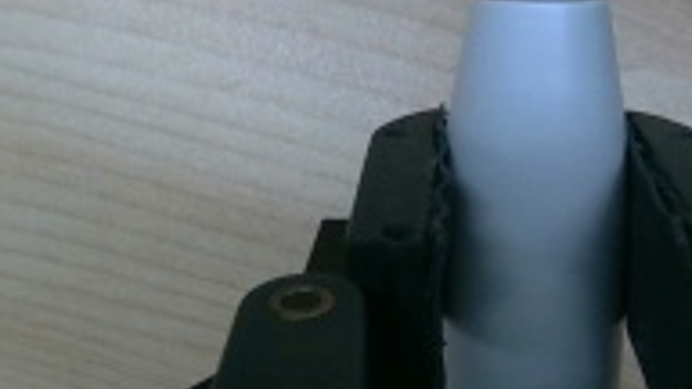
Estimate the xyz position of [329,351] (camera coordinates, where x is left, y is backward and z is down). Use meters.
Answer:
(0.001, -0.067, 0.013)

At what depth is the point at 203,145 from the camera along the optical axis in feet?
0.569

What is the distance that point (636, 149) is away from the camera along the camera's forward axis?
0.091 metres

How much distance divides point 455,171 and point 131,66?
0.106m

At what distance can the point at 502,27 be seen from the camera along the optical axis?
0.084 m

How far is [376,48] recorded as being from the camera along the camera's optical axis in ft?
0.553

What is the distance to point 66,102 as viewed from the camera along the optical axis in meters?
0.178

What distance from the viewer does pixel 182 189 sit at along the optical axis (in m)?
0.174

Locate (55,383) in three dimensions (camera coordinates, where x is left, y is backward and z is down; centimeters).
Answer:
(5.9, -17.7, 3.9)

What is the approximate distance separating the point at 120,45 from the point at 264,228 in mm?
51

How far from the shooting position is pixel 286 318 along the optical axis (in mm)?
71

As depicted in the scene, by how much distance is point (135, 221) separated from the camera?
17.5 centimetres

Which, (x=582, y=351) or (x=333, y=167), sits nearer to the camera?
(x=582, y=351)

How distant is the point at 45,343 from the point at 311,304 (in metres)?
0.120

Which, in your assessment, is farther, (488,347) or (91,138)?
(91,138)

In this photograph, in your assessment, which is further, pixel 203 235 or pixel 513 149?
pixel 203 235

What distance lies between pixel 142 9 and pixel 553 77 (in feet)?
0.386

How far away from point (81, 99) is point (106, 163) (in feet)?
0.050

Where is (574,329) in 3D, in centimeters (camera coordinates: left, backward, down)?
(-2.7, -9.1, 1.6)

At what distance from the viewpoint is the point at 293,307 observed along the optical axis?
0.075 meters

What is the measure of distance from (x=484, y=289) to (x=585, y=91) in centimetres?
2.6
